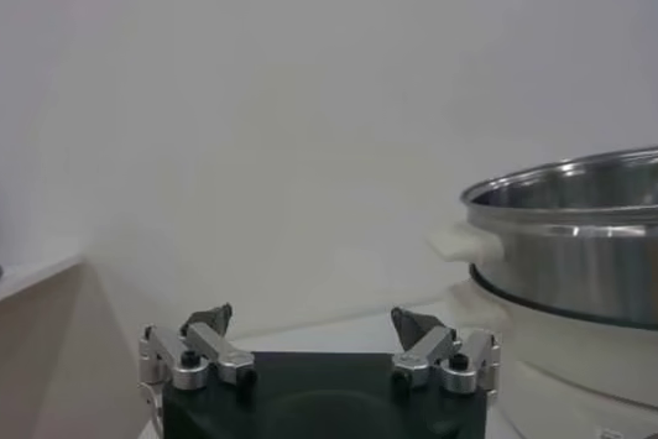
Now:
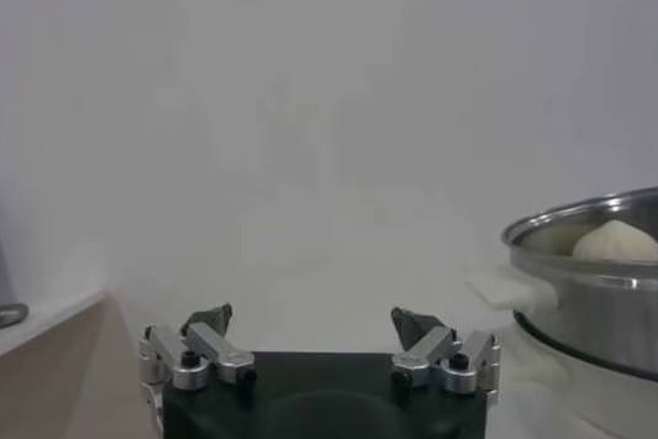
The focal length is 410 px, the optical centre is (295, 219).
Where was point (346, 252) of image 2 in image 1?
[321, 218]
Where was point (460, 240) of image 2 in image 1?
[432, 208]
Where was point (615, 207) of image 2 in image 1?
[569, 172]
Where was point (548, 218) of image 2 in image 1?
[507, 181]
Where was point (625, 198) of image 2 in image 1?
[578, 163]
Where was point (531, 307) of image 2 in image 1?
[480, 259]
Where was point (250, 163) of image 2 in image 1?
[227, 129]
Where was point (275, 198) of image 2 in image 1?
[251, 164]
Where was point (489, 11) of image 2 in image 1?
out of view
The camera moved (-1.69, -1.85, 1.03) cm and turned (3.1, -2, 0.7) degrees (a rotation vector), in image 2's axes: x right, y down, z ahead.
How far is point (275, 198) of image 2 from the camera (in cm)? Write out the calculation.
Same point in image 1: (251, 164)
Lens distortion: small
Corrected for the turn = (251, 164) rotated by (-3.1, 2, -0.7) degrees = (265, 187)
Shift in y = 187 - 198 = -11 px
Pixels from centre = 187 - 219 = -32 px
Depth = (focal length * move down - pixels from centre * move ahead) / shift = (410 * (-1.85) - (-32) * 1.03) / (-11) = (-758.5 - (-32.96)) / (-11) = -725.54 / (-11) = 66.0 cm
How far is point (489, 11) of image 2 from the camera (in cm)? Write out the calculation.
Same point in image 1: out of view, so can't triangulate
Estimated depth ≈ 62.1 cm
